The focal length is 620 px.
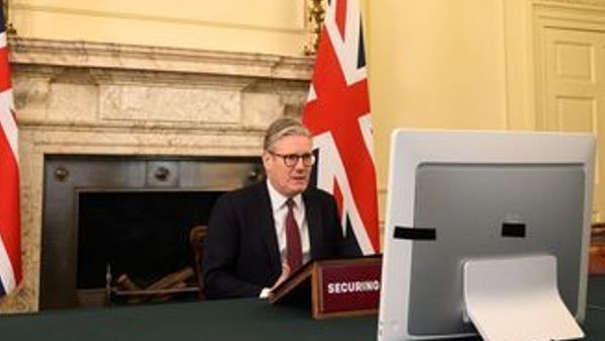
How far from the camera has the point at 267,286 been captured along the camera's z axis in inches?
78.9

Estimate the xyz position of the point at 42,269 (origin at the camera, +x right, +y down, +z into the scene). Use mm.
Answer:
(-1315, 501, 3085)

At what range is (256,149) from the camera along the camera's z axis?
3456 millimetres

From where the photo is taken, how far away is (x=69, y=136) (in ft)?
10.2

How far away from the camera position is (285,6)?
3560 mm

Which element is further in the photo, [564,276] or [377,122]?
[377,122]

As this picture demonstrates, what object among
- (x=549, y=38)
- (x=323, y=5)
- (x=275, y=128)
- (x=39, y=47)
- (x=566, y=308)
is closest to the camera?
(x=566, y=308)

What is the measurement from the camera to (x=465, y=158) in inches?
40.6

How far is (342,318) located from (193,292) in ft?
7.36

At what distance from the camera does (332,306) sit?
1.31 meters

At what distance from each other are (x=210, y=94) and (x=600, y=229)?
199 centimetres

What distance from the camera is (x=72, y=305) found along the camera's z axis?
3151mm

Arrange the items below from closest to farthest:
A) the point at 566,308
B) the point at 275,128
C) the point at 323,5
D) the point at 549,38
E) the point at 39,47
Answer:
the point at 566,308, the point at 275,128, the point at 39,47, the point at 323,5, the point at 549,38

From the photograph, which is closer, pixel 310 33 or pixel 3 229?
pixel 3 229

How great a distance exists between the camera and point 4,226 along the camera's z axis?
2577 mm

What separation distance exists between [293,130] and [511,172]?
3.89 ft

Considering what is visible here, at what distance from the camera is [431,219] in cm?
101

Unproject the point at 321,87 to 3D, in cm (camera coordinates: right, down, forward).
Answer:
(10, -43, 323)

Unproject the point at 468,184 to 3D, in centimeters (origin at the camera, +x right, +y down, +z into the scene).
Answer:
(27, 2, 104)

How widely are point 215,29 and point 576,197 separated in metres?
2.58

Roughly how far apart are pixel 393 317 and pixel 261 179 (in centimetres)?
255

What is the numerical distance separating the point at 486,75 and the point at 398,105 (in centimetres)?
68

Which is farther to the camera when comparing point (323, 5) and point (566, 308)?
point (323, 5)
